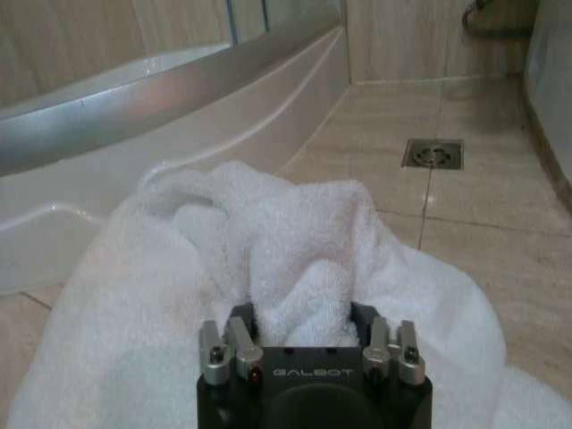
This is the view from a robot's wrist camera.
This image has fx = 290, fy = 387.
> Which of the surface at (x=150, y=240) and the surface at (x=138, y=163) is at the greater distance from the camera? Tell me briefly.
The surface at (x=138, y=163).
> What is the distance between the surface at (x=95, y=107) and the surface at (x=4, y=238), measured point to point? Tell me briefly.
Roughly 7.4 inches in a straight line.
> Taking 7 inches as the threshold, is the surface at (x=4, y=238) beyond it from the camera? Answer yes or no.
Yes
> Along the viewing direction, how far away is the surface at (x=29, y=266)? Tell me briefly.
16.3 inches, roughly.
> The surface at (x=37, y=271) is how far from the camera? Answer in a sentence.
The surface at (x=37, y=271) sits about 16.4 inches away.
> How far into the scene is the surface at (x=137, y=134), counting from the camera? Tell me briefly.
16.0 inches.
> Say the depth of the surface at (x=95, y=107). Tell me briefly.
15.0 inches or so.
